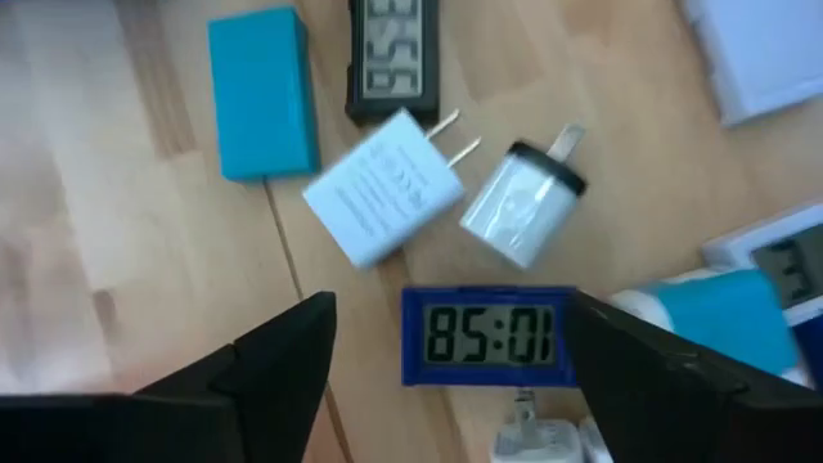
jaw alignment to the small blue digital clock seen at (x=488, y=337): 0.6 inches to the right and 1.0 inches down
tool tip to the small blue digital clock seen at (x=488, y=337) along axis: 1.0 inches
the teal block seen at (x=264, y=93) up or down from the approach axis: up
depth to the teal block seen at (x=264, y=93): 6.0 inches
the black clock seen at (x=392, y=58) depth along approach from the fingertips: 2.7 inches
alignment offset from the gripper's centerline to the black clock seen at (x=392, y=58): 0.7 inches to the left and 2.5 inches up
